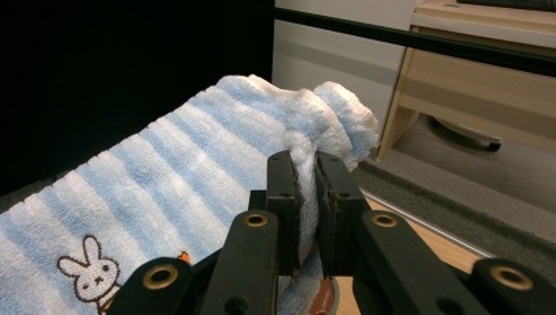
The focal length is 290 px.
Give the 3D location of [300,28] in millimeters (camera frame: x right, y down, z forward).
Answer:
(115, -631, 1392)

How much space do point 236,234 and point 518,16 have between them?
1.389 meters

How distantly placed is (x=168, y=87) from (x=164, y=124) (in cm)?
137.4

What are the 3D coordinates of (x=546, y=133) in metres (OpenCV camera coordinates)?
(0.973, -0.087, 1.026)

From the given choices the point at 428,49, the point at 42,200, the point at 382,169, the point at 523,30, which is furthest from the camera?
the point at 382,169

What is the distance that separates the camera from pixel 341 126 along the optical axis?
135mm

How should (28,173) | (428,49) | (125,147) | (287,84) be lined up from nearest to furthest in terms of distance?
(125,147) → (428,49) → (28,173) → (287,84)

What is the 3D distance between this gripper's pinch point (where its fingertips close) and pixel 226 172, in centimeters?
4.3

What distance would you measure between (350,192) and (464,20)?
4.186 ft

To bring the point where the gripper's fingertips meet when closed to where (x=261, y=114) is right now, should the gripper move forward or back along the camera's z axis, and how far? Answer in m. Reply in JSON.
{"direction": "forward", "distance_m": 0.049}

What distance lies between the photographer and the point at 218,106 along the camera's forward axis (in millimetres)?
172

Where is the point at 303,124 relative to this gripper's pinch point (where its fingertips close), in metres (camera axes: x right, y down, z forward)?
(0.003, -0.021, 0.016)

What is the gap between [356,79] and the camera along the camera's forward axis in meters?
1.362

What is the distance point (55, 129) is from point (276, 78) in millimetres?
1062

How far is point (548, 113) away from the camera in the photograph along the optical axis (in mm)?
1000

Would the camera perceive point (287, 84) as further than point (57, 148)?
Yes

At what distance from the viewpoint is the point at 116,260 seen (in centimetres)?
11.5

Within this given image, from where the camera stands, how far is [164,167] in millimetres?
148

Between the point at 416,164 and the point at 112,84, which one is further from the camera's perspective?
the point at 416,164

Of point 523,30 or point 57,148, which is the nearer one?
point 523,30

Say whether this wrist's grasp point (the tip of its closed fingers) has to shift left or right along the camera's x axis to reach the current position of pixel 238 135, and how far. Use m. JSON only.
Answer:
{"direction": "left", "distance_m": 0.030}

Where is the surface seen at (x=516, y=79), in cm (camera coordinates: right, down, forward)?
(85.4, -27.8, 101.3)

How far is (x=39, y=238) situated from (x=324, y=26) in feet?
3.596

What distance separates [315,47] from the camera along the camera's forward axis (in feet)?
4.586

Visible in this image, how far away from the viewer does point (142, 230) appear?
12.4 cm

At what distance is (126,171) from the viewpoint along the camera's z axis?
0.143m

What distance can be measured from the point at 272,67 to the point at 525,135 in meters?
1.139
